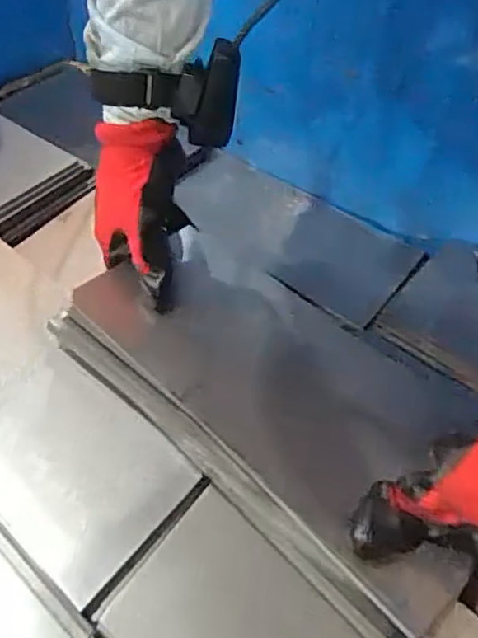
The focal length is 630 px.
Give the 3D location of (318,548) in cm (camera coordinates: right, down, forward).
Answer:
(3.5, 10.4, 34.2)

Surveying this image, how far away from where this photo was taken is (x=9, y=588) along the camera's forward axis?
559mm

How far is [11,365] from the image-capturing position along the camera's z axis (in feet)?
1.390

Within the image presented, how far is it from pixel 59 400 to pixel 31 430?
0.079 ft

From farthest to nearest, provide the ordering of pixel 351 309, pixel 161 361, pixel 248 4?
pixel 351 309
pixel 248 4
pixel 161 361

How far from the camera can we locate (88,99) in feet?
2.690

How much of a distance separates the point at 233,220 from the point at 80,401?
313mm

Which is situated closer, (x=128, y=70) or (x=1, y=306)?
(x=128, y=70)

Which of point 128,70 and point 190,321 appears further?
point 190,321

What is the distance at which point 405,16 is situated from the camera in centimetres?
49.6

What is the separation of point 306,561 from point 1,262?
0.303m

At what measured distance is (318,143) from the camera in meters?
0.620

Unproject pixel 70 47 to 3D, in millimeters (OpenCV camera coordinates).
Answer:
(-231, -370, 783)

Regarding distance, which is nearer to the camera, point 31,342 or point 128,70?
point 128,70

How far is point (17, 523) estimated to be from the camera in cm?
36.3

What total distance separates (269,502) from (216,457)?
0.036 metres

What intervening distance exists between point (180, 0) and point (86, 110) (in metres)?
0.495

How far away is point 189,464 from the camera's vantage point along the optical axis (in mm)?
384

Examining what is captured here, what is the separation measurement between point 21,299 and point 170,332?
117mm

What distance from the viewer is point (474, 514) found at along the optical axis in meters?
0.317

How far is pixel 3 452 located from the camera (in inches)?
15.26

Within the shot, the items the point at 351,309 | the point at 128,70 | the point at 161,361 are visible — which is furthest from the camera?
the point at 351,309

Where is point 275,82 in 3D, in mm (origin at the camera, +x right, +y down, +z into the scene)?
(35, -233, 586)
